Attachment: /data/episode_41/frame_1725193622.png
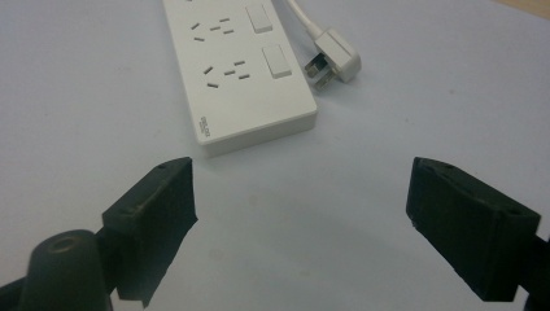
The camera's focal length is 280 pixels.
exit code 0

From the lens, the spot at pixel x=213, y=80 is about 20.1cm away.
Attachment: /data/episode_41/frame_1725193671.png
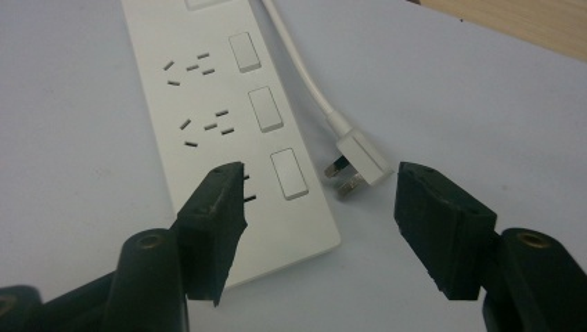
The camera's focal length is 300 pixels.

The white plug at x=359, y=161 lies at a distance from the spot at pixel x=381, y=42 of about 11.4cm.
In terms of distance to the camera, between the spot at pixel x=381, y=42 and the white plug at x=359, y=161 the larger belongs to the spot at pixel x=381, y=42.
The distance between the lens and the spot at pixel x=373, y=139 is 21.0cm.
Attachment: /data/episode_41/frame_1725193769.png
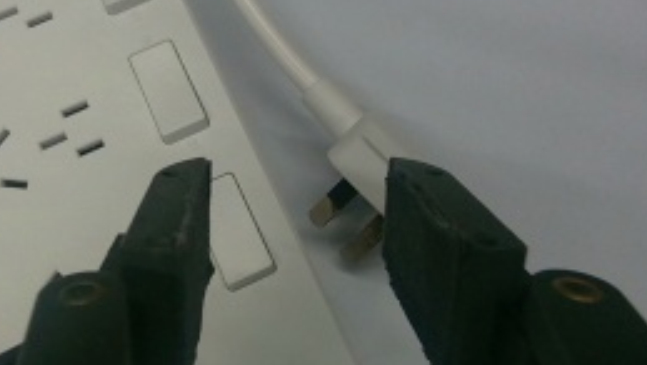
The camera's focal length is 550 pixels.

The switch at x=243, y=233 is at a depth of 14.3cm.
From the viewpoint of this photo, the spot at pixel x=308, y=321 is 14.1cm away.
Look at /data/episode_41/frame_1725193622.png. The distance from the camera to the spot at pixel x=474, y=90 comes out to 23.3cm.
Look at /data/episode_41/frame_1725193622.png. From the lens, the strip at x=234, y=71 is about 20.5cm away.
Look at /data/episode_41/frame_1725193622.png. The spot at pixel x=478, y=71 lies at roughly 24.0cm from the camera.
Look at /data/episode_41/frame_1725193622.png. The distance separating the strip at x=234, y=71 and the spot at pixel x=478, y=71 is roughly 20.7cm.
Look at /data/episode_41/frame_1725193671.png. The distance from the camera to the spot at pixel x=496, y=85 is 22.1cm.
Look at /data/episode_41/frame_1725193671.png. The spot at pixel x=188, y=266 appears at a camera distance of 6.9cm.
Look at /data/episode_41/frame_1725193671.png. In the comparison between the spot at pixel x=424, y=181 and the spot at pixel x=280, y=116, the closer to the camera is the spot at pixel x=424, y=181.
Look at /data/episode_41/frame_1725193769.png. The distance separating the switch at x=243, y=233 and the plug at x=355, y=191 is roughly 3.4cm.
